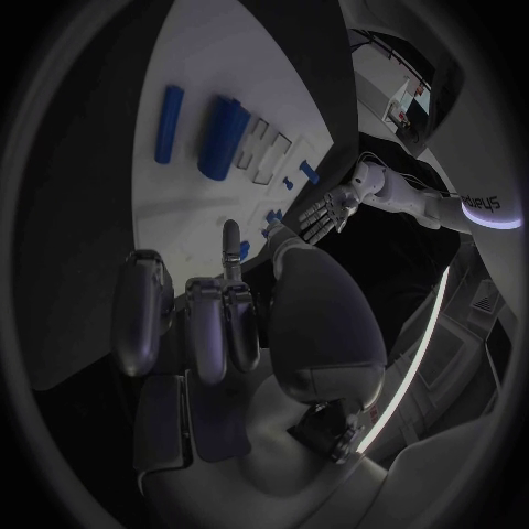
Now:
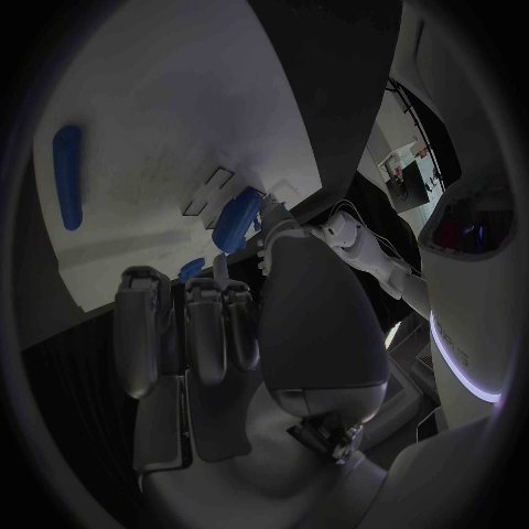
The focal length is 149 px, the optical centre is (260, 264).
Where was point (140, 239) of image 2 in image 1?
[202, 200]
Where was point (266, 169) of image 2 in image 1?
[287, 126]
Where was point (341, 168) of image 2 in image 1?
[343, 119]
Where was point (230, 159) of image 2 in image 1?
[263, 118]
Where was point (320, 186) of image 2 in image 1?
[332, 143]
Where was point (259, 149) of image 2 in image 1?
[279, 108]
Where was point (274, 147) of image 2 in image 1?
[289, 105]
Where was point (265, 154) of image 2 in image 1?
[284, 113]
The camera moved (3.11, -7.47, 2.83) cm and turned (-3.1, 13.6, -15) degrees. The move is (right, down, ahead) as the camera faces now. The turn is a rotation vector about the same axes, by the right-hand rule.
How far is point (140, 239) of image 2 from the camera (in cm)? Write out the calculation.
Match in image 1: (202, 200)
Lens distortion: too large to triangulate
Estimated depth ≈ 12.0 cm
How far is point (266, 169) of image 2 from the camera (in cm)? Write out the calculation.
Match in image 1: (287, 126)
Lens distortion: too large to triangulate
Estimated depth ≈ 14.6 cm
